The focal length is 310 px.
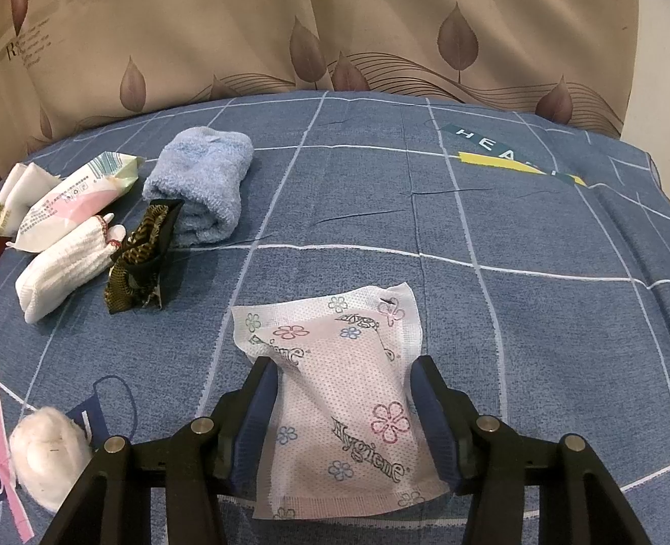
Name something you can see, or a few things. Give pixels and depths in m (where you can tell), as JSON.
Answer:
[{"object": "white sock", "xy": [65, 265]}, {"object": "cotton ball", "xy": [47, 453]}, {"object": "curtain", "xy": [344, 16], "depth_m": 0.279}, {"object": "blue towel roll", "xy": [203, 178], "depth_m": 0.159}]

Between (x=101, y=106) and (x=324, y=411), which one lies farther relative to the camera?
(x=101, y=106)

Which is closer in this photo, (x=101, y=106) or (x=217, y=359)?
(x=217, y=359)

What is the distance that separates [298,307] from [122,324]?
99 millimetres

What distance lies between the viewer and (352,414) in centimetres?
9.6

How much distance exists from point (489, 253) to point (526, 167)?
13.4 centimetres

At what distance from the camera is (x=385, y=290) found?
5.65 inches

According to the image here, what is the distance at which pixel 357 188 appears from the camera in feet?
0.670

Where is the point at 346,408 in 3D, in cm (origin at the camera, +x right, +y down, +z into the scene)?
(0.4, 4.5, 9.7)

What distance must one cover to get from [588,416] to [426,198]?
16.1 cm

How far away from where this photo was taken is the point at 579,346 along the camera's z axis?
0.119m

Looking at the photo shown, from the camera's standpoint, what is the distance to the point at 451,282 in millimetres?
150

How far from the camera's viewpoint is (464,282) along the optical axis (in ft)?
0.490

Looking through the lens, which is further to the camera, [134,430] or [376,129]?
[376,129]

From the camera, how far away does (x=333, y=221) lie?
0.182 metres

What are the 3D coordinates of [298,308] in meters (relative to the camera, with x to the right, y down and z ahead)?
(-0.016, 0.016, 0.136)

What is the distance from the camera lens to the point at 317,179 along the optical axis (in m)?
0.212

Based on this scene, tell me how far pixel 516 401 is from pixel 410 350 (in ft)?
0.171
